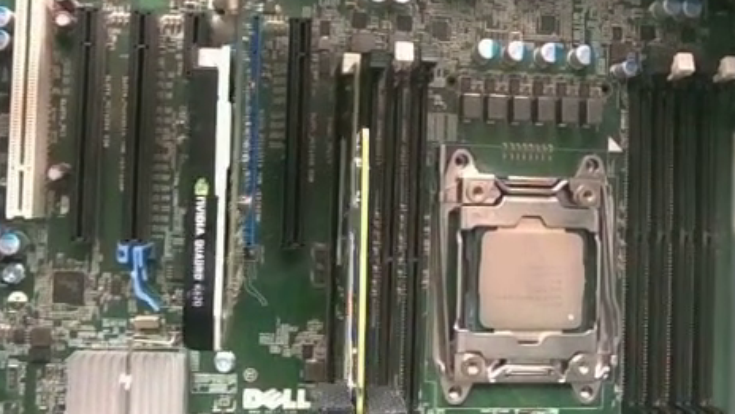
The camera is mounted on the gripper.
[request] The square processor socket at <531, 278>: how wide? Report lengths in centimeters. Roughly is fine.
[reply] Something like 4 centimeters.
[request] Find the depth of the square processor socket at <531, 278>. Report lengths in centimeters. Roughly is fine.
[reply] 25 centimeters.
